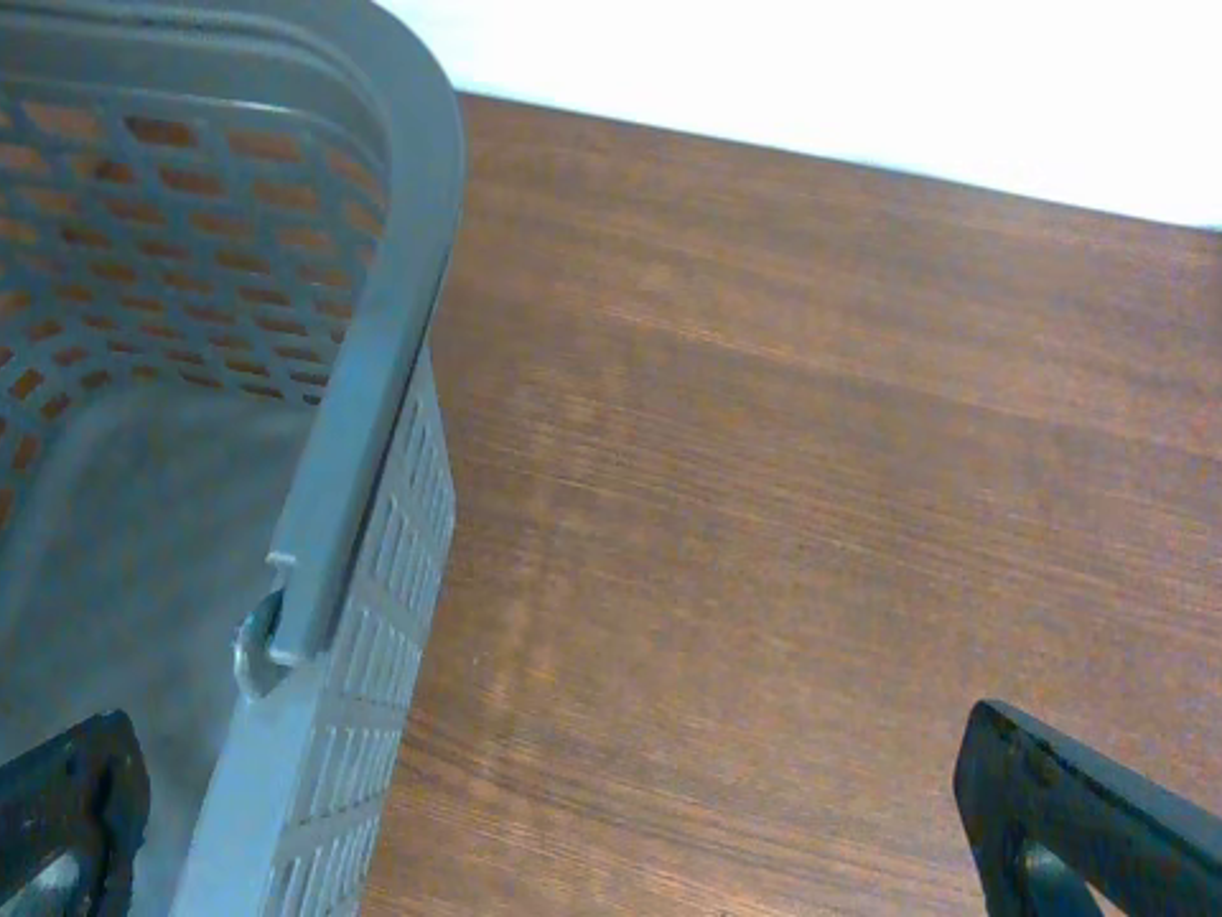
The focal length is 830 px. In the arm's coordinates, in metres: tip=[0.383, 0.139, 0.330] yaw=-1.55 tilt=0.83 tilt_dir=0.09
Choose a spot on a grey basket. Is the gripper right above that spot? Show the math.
Grey basket: at (87, 199)
Where the gripper would land: (605, 778)
Offset right in the image ≈ -0.192 m
Offset up in the image ≈ 0.203 m
Image right, in the arm's axes = (cos(yaw), sin(yaw)) = (cos(-1.55), sin(-1.55)) = (0.021, -1.000)
Image up, in the arm's axes = (-sin(yaw), cos(yaw)) = (1.000, 0.021)
Move = offset right * image right + offset up * image up = -0.192 * (0.021, -1.000) + 0.203 * (1.000, 0.021) = (0.199, 0.196) m
New position = tip + move = (0.383, 0.139) + (0.199, 0.196) = (0.582, 0.335) m
Length of the move = sqrt(0.199^2 + 0.196^2) = 0.279 m
Lined up (within 0.02 m)? 0.279 >= 0.02, so no
